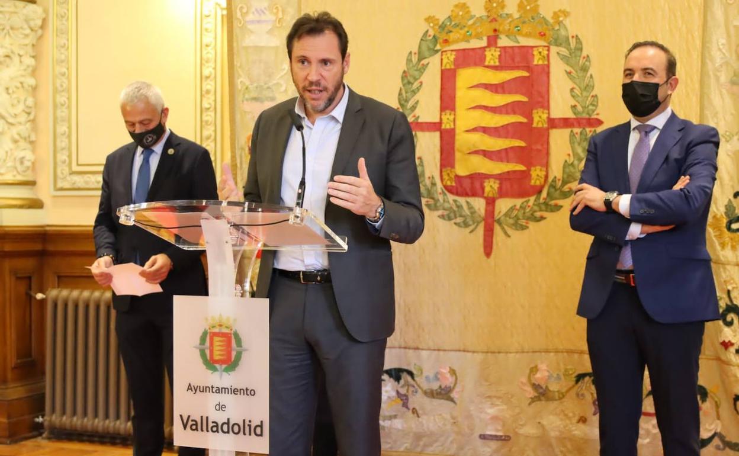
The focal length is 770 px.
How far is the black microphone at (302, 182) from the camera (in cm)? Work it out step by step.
Edge pixels: (297, 114), (301, 208)
True size parallel to the image plane ~ 29.3 cm
Apparent size = sqrt((301 - 297)**2 + (208 - 114)**2) = 94 px
Depth = focal length * true size / apparent size = 770 * 29.3 / 94 = 240.0 cm
